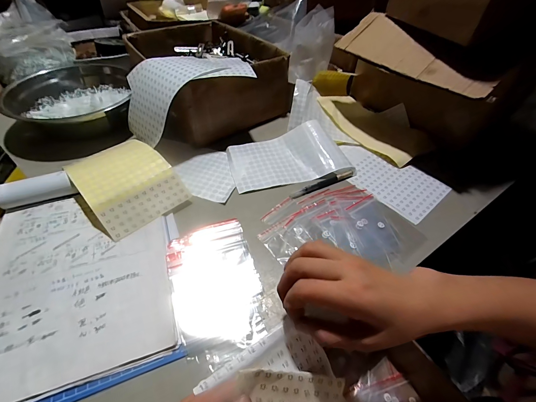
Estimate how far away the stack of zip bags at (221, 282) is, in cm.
32.3
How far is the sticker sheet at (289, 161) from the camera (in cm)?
49.6
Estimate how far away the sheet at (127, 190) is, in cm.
41.3
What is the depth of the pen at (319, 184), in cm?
46.2
